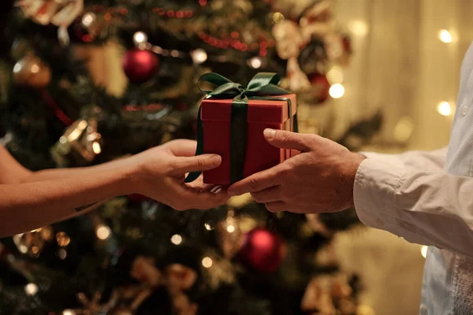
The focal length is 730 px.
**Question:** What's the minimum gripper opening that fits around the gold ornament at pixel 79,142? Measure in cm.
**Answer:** 6.4 centimetres

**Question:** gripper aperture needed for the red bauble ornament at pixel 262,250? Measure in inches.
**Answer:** 2.7 inches

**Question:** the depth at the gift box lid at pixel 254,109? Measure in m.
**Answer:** 0.924 metres

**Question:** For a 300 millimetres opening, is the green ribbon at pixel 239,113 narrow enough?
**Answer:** Yes

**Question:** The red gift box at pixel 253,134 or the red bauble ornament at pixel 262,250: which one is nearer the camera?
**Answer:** The red gift box

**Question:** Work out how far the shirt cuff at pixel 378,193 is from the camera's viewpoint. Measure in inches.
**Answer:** 34.1 inches

